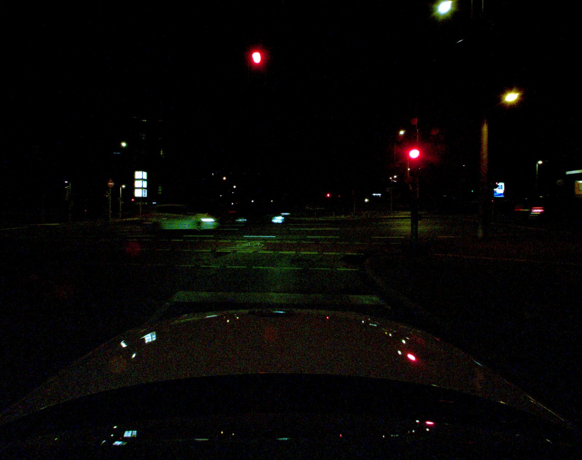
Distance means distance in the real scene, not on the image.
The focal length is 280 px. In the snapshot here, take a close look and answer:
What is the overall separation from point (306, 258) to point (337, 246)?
264 cm

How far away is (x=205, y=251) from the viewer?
9.10 meters

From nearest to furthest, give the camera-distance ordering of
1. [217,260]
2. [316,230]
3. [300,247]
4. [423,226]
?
[217,260] < [300,247] < [316,230] < [423,226]

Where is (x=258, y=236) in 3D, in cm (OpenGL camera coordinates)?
(-160, -29, -1352)

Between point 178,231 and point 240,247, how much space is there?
7.59 meters

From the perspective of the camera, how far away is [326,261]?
7901 mm

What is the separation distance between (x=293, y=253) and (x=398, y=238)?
6.17 m

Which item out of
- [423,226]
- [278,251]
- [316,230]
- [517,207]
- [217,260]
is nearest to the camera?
[217,260]

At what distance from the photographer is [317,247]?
10314 mm

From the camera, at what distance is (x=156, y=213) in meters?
15.1

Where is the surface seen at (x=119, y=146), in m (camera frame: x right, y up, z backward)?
(-36.49, 17.32, -55.67)

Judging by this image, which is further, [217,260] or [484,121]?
[484,121]

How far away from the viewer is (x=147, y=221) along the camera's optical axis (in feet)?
49.7

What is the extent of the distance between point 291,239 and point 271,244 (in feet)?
5.05

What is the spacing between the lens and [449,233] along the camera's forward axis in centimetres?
1465

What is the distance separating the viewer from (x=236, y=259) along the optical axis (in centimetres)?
790

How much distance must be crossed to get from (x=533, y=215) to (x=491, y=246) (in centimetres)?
1251

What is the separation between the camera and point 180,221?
49.8ft

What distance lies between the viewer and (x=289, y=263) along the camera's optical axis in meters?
7.54

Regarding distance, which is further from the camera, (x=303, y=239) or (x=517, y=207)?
(x=517, y=207)

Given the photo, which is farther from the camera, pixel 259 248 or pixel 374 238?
pixel 374 238

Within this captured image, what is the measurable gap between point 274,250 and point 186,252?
9.43 feet

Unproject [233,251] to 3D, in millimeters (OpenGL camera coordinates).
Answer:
(-1892, -686, -9129)
